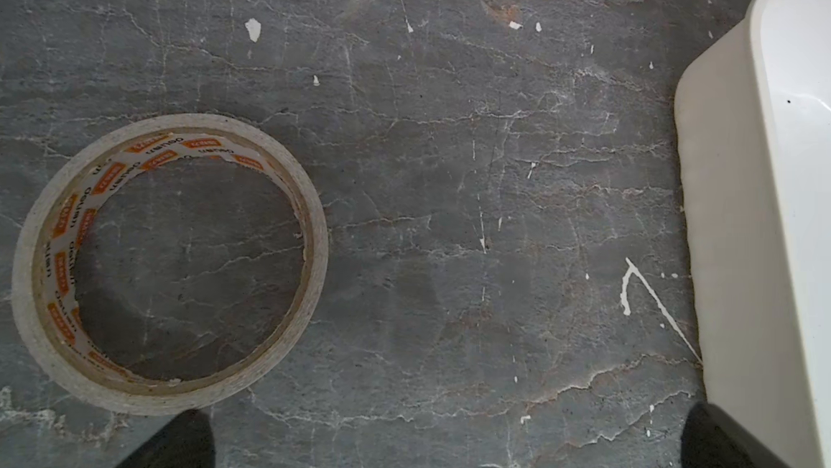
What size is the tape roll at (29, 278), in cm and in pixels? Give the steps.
Actual size ≈ 9.1 cm
Edge pixels: (78, 153), (261, 376)
Size in the image = √((261 - 78)² + (376 - 153)²) = 288 px
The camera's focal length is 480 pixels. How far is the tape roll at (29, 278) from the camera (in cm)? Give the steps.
Distance = focal length × actual size / size in the image = 480 × 9.1 / 288 = 15.2 cm
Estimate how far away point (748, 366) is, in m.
0.196
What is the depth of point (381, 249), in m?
0.201
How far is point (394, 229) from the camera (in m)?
0.205
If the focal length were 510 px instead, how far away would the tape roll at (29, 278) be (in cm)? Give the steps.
Distance = focal length × actual size / size in the image = 510 × 9.1 / 288 = 16.1 cm
